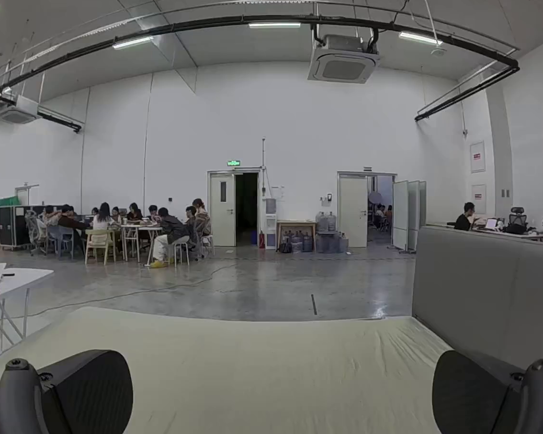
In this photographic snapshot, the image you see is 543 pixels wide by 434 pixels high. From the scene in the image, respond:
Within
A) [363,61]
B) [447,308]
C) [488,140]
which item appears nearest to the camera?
[447,308]

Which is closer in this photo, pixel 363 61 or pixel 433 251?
pixel 433 251

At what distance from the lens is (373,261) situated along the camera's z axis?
5657 mm

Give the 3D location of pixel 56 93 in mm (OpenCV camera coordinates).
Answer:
(-7938, -4624, 7347)

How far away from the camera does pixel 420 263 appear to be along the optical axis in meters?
1.296

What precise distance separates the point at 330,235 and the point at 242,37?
569.8cm

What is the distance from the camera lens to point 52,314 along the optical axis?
224.3cm

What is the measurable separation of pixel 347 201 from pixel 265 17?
5.422 metres

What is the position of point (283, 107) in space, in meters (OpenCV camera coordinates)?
(0.339, -3.199, 7.553)

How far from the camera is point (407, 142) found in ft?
24.360

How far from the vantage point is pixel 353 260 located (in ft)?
18.975

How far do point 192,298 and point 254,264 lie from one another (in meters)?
2.325

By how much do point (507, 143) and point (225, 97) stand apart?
8.621 metres

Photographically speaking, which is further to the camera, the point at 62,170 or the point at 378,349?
the point at 62,170

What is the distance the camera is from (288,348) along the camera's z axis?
1083 millimetres

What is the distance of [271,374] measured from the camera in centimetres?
88.5

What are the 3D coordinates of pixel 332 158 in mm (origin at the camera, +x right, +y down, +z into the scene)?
(1732, -1676, 7546)

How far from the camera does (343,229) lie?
7.579 m

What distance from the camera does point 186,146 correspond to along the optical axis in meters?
7.654

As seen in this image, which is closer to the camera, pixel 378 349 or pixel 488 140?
pixel 378 349

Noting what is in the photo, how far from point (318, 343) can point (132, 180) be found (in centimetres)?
813.3

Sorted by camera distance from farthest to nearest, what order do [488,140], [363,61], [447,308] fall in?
[488,140] > [363,61] > [447,308]

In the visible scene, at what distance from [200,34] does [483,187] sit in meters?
9.036
